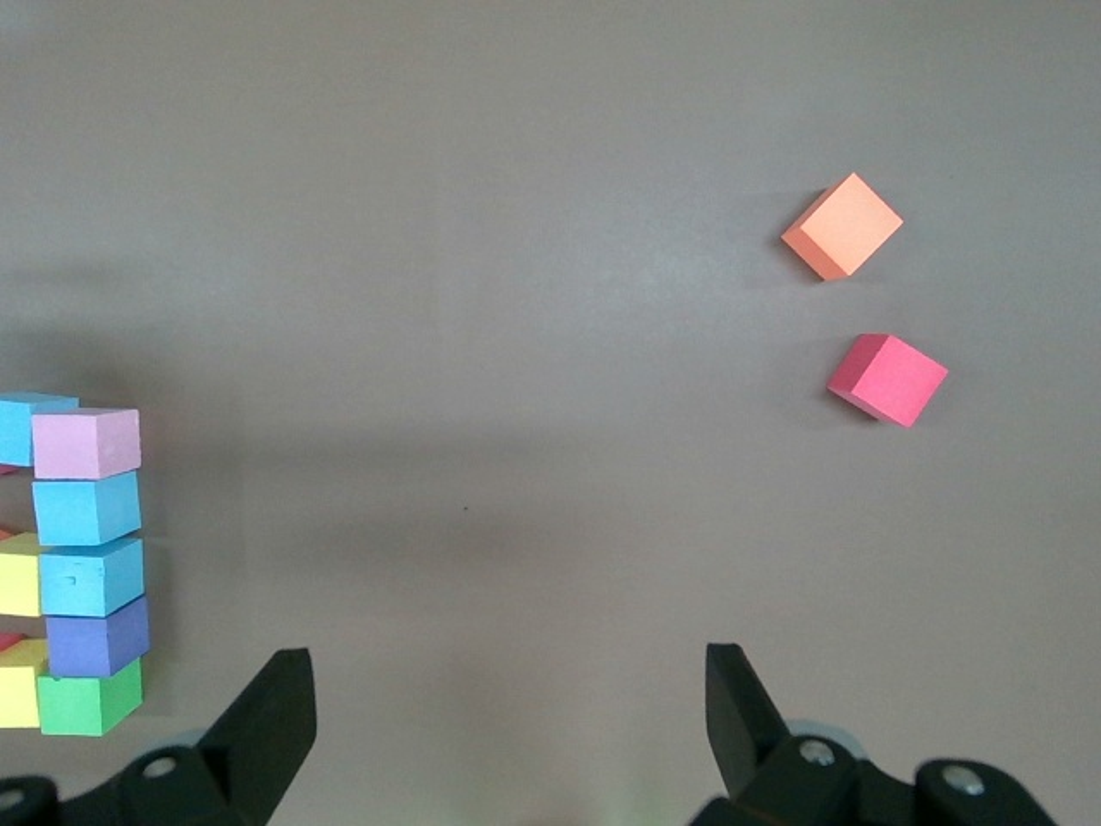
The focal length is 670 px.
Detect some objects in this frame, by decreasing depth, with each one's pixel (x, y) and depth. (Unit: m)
1. green cube: [74, 706]; 0.638 m
2. purple cube: [88, 647]; 0.631 m
3. blue cube: [79, 582]; 0.623 m
4. yellow cube: [19, 563]; 0.622 m
5. blue cube: [67, 511]; 0.613 m
6. blue cube: [16, 410]; 0.601 m
7. pink cube: [81, 443]; 0.600 m
8. pink cube: [883, 376]; 0.569 m
9. orange cube: [847, 224]; 0.551 m

